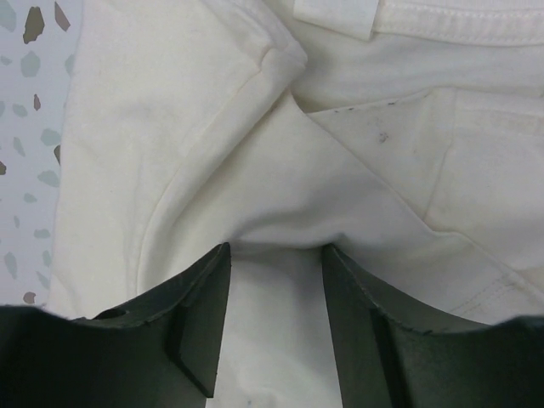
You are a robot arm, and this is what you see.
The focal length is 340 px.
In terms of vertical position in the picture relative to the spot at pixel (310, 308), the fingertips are further up.
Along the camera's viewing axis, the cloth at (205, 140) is 14.1 cm out.
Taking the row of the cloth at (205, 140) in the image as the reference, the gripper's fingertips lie below it.
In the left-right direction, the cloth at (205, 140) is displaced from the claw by 3.0 cm to the left.
